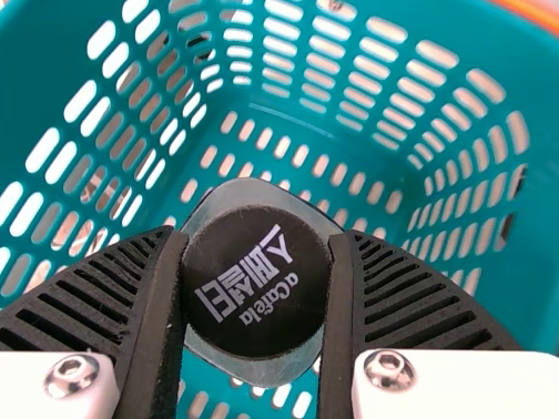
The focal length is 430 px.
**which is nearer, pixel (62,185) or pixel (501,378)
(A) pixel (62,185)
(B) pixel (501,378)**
B

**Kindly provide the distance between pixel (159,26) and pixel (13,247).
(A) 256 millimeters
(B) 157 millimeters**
B

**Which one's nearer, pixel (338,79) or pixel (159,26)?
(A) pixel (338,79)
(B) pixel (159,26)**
B

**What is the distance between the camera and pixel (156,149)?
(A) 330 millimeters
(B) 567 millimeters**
A

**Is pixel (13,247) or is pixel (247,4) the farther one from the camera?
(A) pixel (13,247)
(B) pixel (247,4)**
B

